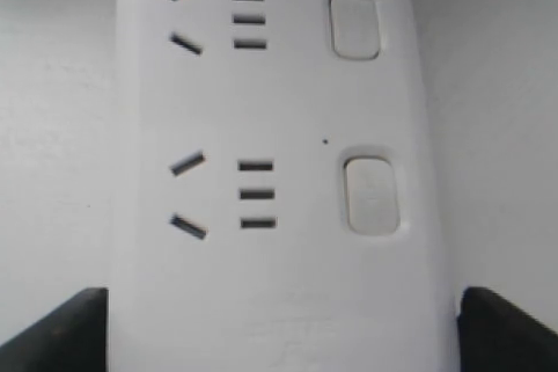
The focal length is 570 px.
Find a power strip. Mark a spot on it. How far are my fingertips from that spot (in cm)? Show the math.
Where the fingertips would meet: at (290, 352), depth ≈ 12.0 cm
Power strip: at (283, 306), depth ≈ 11.4 cm
Forward = object depth - fingertip depth = 11.4 - 12.0 = -0.6 cm
Right of the fingertips ≈ -0.2 cm
Down from the fingertips ≈ -1.1 cm
Distance = sqrt(forward^2 + right^2 + down^2) = sqrt((-0.6)^2 + (-0.2)^2 + (-1.1)^2) = 1.3 cm
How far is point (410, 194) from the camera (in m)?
0.13
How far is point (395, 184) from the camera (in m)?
0.13
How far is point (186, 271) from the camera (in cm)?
11.4
